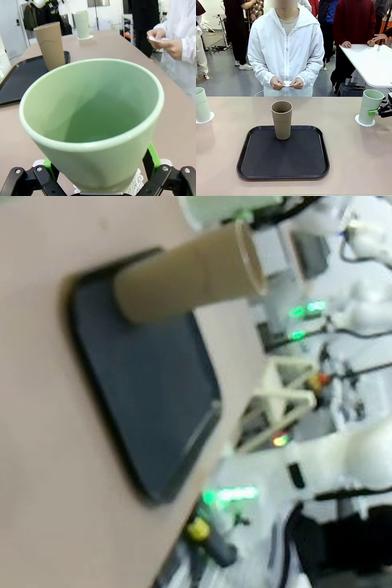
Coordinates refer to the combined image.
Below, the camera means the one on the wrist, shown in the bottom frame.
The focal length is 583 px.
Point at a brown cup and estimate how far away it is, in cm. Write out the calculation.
Position in the image: (186, 283)
Edges: (177, 245), (196, 306)
Size in pixels = √((196 - 177)² + (306 - 245)²) = 64 px
True size ≈ 7.0 cm
Depth = focal length · true size / size in pixels = 583 · 7.0 / 64 = 63.8 cm
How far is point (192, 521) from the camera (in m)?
0.990
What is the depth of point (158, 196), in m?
0.872
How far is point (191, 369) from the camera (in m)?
0.817
